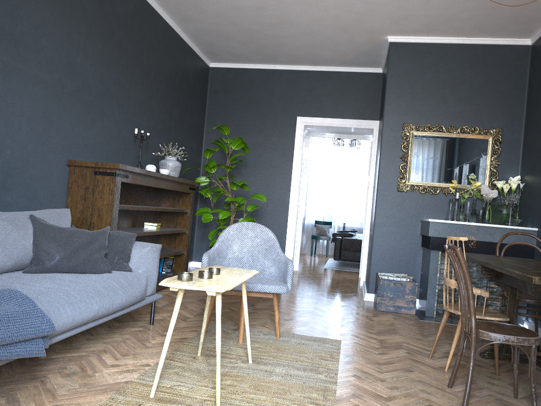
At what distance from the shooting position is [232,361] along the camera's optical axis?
2.76 metres

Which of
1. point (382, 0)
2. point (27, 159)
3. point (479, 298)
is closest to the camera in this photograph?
point (27, 159)

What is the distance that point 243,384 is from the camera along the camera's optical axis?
2413 millimetres

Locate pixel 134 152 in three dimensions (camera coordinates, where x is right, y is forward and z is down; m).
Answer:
(-1.40, 4.82, -0.60)

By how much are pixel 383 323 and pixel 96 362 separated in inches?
99.7

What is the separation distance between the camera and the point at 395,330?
3.94m

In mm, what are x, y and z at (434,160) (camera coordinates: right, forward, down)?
(1817, 5207, -556)

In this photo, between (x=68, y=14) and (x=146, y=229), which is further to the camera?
(x=146, y=229)

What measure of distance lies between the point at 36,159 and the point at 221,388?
2168 mm

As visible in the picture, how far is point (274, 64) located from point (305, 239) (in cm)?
534

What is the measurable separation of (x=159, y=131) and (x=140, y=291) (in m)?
2.77

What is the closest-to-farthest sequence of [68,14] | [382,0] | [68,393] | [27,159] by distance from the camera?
[68,393]
[27,159]
[68,14]
[382,0]

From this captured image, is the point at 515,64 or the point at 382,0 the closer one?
the point at 382,0

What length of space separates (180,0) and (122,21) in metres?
0.78

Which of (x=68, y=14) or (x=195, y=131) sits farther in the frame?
(x=195, y=131)

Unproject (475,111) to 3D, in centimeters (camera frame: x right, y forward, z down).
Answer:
(226, 516, -109)

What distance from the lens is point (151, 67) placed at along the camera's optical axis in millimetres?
5044

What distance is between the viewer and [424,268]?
4998 mm

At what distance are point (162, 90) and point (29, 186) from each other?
242 centimetres

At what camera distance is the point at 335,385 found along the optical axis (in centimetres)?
251

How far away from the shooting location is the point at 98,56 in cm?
403

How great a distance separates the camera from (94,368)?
2.46m

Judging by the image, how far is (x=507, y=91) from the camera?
5.10 m
